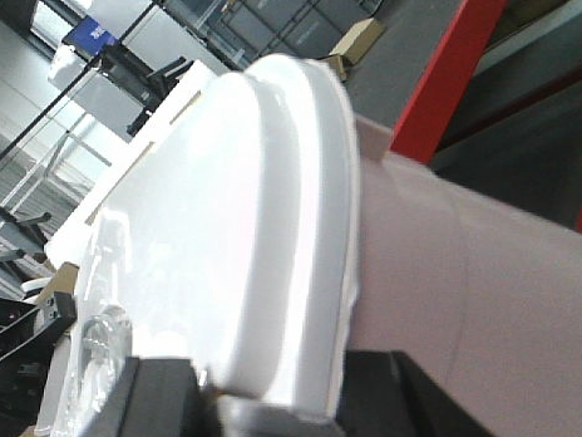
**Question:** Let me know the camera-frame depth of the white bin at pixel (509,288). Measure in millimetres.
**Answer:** 157

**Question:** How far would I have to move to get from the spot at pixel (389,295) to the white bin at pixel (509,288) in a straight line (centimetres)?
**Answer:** 4.0

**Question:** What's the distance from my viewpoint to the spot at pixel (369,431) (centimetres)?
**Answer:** 8.7

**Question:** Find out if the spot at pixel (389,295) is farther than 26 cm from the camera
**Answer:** no

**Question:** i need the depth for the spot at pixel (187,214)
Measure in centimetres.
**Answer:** 14.9

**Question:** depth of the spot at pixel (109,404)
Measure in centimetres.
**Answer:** 9.2

